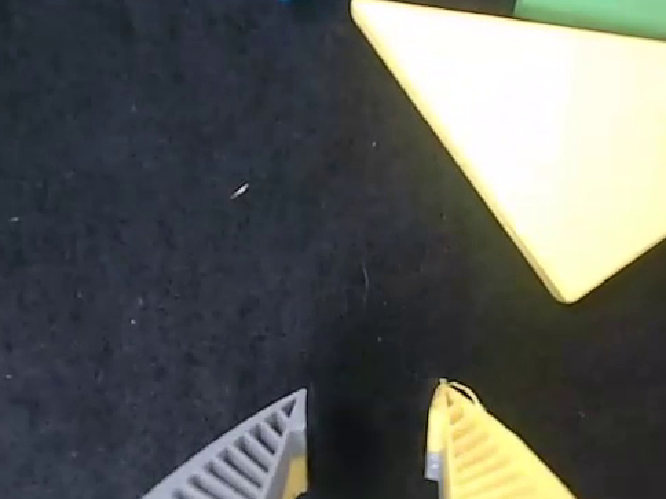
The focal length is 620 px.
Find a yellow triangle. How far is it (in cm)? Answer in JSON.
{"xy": [568, 129], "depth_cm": 11.1}
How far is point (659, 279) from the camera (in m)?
0.121
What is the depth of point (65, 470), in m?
0.134
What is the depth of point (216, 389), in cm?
13.0
